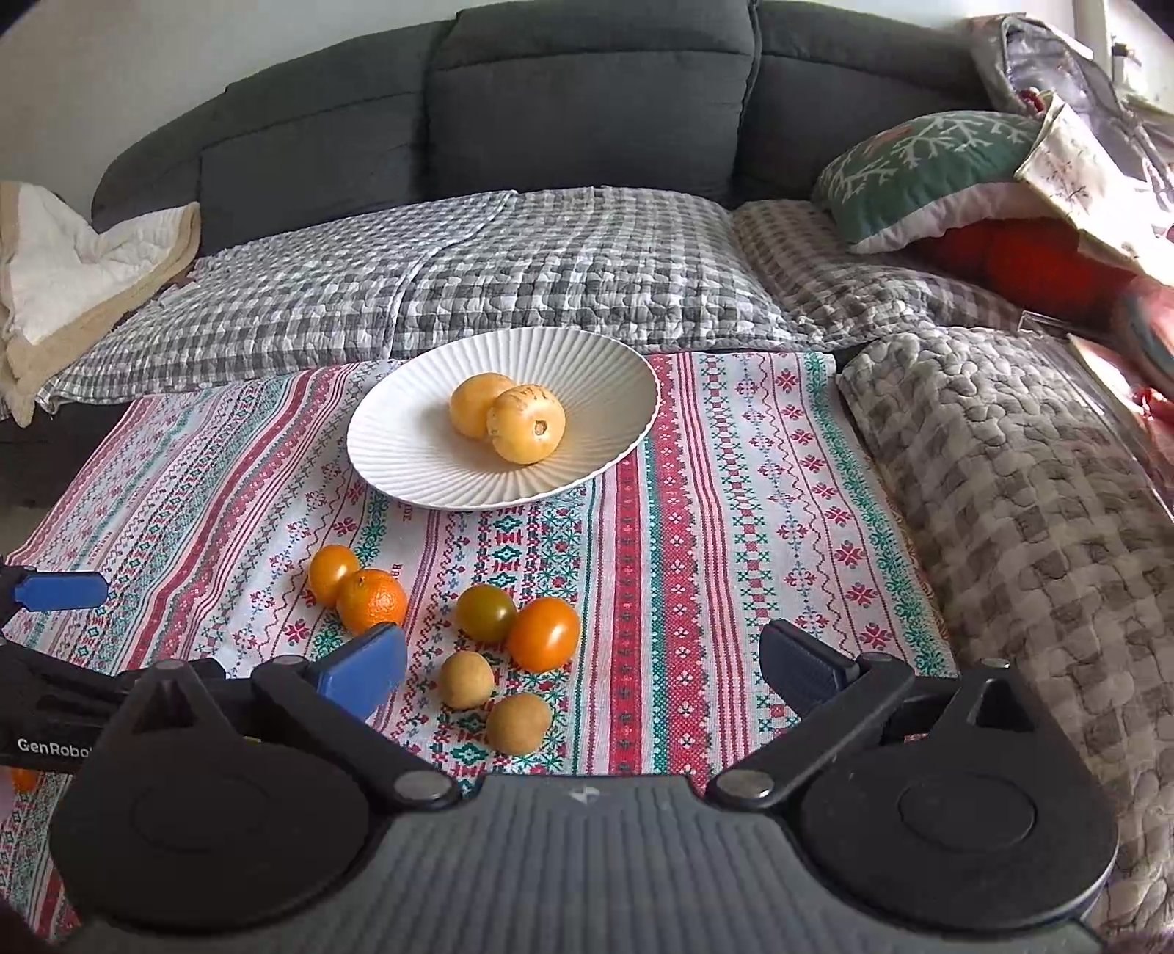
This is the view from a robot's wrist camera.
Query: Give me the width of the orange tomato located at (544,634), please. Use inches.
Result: It's about 1.2 inches across.
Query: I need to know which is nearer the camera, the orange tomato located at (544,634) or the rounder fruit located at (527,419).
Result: Looks like the orange tomato.
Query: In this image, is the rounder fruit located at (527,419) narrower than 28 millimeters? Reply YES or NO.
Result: NO
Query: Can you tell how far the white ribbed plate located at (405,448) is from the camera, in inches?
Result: 14.3 inches, roughly.
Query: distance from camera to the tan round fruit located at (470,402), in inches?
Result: Its depth is about 14.2 inches.
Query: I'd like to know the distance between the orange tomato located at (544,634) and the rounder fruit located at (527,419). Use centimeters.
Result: Straight line: 14.6 centimeters.
